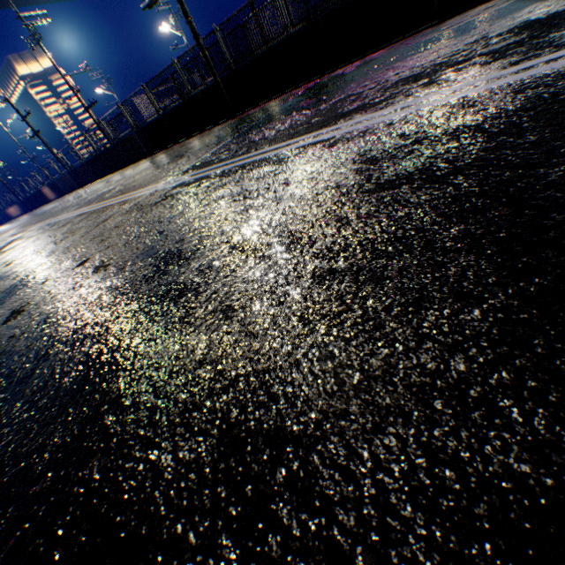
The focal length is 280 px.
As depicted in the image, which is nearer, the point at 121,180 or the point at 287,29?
the point at 287,29

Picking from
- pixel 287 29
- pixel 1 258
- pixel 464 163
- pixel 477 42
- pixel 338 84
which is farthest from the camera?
pixel 287 29

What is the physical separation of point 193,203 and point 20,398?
2.10m

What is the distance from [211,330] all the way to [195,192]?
2.62m

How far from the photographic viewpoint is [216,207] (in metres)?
2.41

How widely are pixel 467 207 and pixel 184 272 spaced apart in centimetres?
141

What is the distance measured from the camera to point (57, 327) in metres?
1.78

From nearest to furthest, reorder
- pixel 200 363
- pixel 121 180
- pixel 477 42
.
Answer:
pixel 200 363 < pixel 477 42 < pixel 121 180

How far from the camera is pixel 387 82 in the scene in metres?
3.66

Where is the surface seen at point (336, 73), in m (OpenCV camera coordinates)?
(1.52, -5.83, 7.89)

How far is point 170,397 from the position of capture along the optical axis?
0.92m

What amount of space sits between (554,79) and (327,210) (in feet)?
5.00

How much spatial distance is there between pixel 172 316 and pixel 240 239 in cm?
61

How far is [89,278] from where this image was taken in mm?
2336

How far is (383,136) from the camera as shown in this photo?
6.79ft

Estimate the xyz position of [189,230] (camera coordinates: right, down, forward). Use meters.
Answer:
(-0.73, -0.41, 2.23)

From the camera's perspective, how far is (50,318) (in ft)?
6.48

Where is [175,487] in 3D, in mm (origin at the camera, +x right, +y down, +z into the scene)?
(-259, 496, 682)

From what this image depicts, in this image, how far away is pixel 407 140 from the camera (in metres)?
1.81

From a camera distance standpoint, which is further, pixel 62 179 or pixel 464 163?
pixel 62 179

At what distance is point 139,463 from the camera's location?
0.77m

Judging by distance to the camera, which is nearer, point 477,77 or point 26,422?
point 26,422

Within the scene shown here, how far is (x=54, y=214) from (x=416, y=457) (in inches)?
549
